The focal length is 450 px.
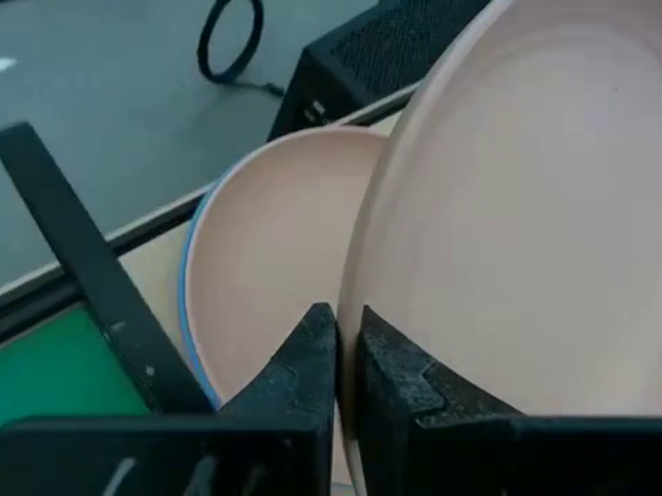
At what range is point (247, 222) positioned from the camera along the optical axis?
252 mm

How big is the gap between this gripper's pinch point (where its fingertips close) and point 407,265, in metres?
0.03

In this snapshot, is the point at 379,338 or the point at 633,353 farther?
the point at 633,353

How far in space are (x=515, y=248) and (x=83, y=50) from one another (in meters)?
1.54

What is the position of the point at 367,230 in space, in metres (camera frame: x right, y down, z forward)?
(0.007, -0.003, 0.091)

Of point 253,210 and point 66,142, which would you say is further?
point 66,142

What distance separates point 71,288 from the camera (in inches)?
9.56

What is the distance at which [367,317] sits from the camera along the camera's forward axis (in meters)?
0.10

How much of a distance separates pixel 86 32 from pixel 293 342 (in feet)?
5.28

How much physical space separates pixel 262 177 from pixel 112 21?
1.46 m

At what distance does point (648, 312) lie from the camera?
0.601 feet

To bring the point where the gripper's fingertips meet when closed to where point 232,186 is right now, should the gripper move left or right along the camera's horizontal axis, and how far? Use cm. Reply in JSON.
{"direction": "left", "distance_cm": 5.7}

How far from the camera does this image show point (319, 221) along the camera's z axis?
271mm

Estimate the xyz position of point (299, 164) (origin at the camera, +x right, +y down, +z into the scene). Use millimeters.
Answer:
(-19, -50, 271)

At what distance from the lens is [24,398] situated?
214mm

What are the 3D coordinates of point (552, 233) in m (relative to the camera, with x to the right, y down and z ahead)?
(0.073, -0.005, 0.153)

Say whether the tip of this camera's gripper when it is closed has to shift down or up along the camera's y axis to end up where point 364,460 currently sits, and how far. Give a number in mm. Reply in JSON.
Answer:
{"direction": "down", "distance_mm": 21}

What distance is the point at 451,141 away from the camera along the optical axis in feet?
0.41

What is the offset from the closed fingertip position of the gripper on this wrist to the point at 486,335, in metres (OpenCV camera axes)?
(0.047, 0.008, 0.038)

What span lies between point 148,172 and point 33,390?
3.730 feet

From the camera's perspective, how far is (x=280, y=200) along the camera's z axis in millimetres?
265

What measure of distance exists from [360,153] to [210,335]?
0.468ft

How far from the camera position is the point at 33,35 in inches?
50.02

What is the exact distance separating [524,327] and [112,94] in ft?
4.71

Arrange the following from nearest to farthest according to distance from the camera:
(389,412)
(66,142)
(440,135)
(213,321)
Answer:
(389,412) < (440,135) < (213,321) < (66,142)

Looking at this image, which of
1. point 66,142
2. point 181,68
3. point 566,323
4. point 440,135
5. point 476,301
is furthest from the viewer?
point 181,68
